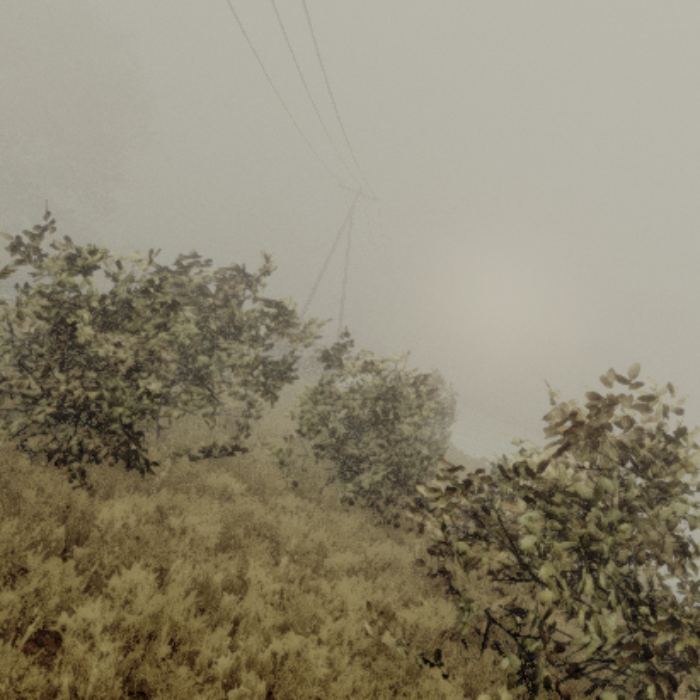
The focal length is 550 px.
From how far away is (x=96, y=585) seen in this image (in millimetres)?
6074

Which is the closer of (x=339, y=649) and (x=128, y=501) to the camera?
(x=339, y=649)

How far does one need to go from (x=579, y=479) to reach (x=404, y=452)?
3894mm

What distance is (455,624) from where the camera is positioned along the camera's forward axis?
724 cm

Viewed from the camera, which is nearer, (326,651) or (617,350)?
(326,651)

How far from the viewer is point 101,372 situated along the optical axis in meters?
7.72

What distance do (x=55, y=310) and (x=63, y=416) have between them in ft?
5.12

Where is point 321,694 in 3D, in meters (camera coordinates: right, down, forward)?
(-0.21, 3.12, 5.22)

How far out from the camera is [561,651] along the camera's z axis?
4.23 meters

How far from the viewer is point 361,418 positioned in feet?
33.8

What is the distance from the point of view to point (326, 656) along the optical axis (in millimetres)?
5717

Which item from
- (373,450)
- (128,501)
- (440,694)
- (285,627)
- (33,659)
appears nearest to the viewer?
(33,659)

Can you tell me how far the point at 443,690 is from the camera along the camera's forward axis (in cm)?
509

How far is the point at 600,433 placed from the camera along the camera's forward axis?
492 cm

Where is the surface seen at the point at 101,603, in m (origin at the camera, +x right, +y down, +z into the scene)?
(-2.04, 2.14, 5.09)

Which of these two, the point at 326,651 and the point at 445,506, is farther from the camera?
the point at 445,506

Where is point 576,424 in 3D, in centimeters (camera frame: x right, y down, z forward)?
(211, 69, 481)

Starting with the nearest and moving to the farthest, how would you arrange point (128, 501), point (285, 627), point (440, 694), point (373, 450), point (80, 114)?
1. point (440, 694)
2. point (285, 627)
3. point (128, 501)
4. point (373, 450)
5. point (80, 114)

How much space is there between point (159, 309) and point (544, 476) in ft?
17.1
